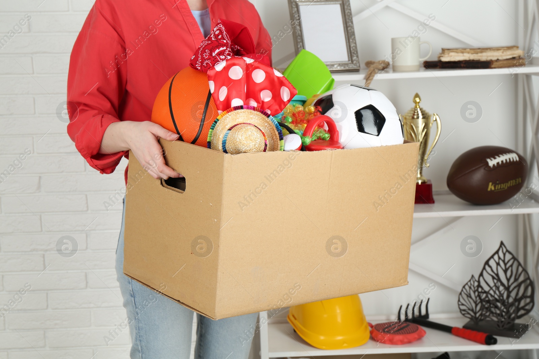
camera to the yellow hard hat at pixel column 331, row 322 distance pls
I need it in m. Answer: 2.22 metres
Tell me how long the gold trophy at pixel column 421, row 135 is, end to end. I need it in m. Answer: 0.37 metres
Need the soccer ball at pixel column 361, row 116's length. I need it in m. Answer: 0.20 metres
